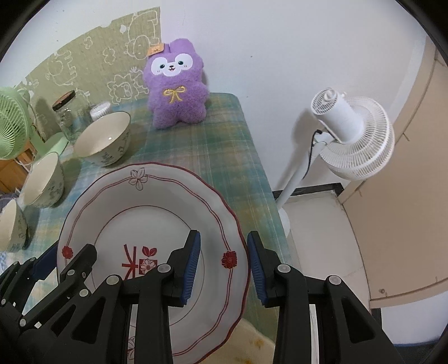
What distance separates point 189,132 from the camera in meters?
0.333

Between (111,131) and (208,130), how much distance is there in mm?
206

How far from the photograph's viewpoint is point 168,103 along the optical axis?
0.301 metres

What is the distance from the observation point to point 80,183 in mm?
264

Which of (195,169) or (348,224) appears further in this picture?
(348,224)

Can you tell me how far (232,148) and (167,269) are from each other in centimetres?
26.4

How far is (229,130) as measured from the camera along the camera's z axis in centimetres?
33.8

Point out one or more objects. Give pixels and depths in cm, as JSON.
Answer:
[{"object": "plate", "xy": [145, 201], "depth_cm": 15.1}, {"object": "white floor fan", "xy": [353, 134], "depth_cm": 35.8}]

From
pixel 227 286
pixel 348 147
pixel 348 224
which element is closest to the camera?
pixel 227 286

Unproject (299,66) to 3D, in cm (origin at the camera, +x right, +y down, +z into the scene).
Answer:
(22.6, -37.3, 37.5)

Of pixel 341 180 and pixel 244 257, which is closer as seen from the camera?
pixel 244 257

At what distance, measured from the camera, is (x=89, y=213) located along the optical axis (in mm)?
128

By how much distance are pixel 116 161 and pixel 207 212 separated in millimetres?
268

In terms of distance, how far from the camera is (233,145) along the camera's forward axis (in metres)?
0.313

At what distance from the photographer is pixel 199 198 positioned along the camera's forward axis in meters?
0.135

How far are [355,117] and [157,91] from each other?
0.490 m

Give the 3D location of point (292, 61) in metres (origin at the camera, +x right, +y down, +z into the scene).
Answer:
(0.201, -0.376, 0.362)

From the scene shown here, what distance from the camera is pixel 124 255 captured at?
130mm
